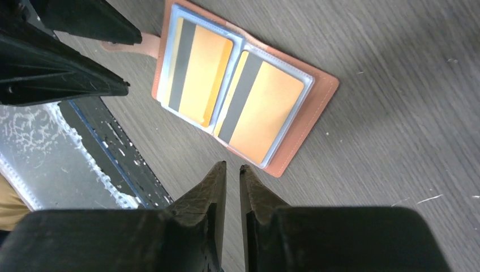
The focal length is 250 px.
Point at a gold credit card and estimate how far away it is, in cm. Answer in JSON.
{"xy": [265, 90], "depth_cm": 19.0}
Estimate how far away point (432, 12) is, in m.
0.14
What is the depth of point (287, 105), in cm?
18.7
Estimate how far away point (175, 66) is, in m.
0.22
